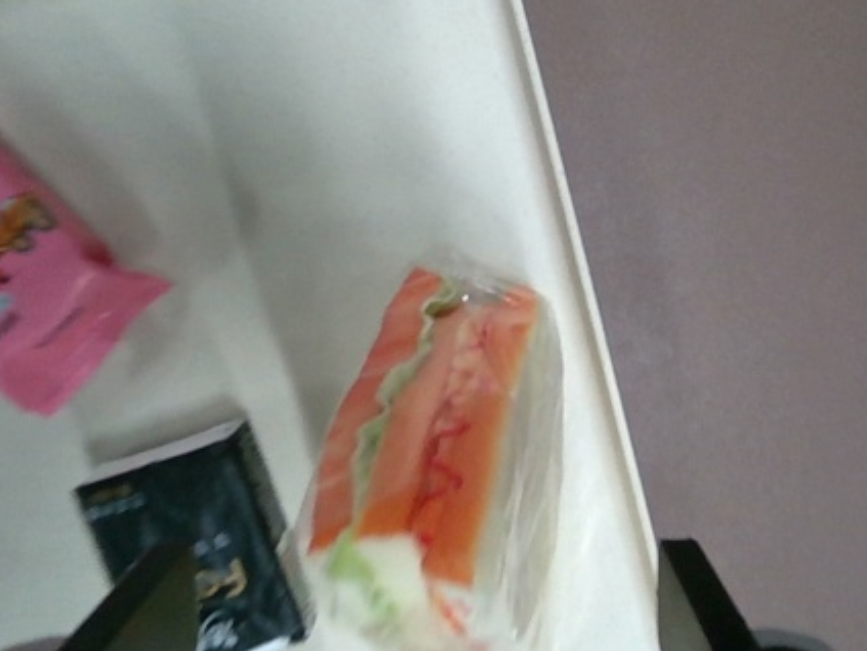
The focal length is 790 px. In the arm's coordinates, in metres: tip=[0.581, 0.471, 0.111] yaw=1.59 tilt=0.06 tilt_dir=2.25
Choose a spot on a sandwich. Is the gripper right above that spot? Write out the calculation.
Sandwich: pixel (432, 471)
Going straight down, the gripper lands at: (434, 533)
Error right in the picture ≈ -0.001 m
Error up in the picture ≈ 0.008 m
Picture right, in the arm's axes = (cos(yaw), sin(yaw)) = (cos(1.59), sin(1.59)) = (-0.019, 1.000)
Picture up, in the arm's axes = (-sin(yaw), cos(yaw)) = (-1.000, -0.019)
Move = error right × picture right + error up × picture up = -0.001 × (-0.019, 1.000) + 0.008 × (-1.000, -0.019) = (-0.008, -0.001) m
New position = tip + move = (0.581, 0.471) + (-0.008, -0.001) = (0.573, 0.470) m
Length of the move = √((-0.008)² + (-0.001)²) = 0.008 m
Lined up (within 0.02 m)? 0.008 < 0.02, so yes
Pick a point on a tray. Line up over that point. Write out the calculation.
Tray: pixel (516, 52)
Going straight down, the gripper lands at: (434, 533)
Error right in the picture ≈ 0.027 m
Error up in the picture ≈ 0.116 m
Picture right, in the arm's axes = (cos(yaw), sin(yaw)) = (cos(1.59), sin(1.59)) = (-0.019, 1.000)
Picture up, in the arm's axes = (-sin(yaw), cos(yaw)) = (-1.000, -0.019)
Move = error right × picture right + error up × picture up = 0.027 × (-0.019, 1.000) + 0.116 × (-1.000, -0.019) = (-0.117, 0.025) m
New position = tip + move = (0.581, 0.471) + (-0.117, 0.025) = (0.464, 0.496) m
Length of the move = √((-0.117)² + 0.025²) = 0.120 m
Lined up before moving (within 0.02 m)? 0.120 ≥ 0.02, so no
